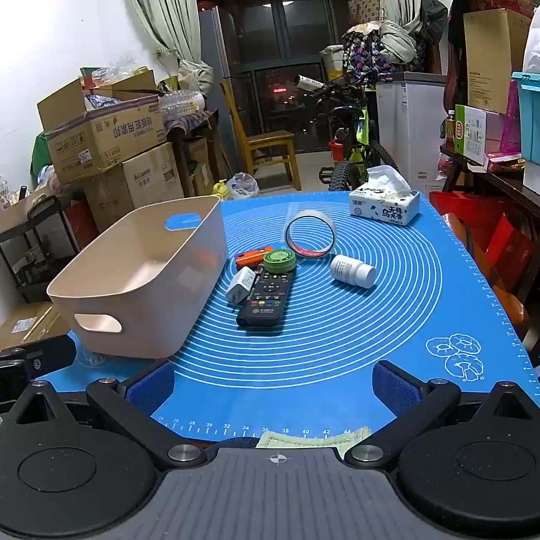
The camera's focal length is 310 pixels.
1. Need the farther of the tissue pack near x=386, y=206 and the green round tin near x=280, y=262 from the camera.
The tissue pack
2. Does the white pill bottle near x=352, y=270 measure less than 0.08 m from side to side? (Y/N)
Y
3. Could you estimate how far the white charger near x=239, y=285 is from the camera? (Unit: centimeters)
Roughly 43 cm
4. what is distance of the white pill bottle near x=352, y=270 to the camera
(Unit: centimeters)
Roughly 43 cm
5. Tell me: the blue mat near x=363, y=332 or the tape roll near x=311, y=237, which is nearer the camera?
The blue mat
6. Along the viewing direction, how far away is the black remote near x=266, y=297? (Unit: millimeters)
Roughly 416 mm
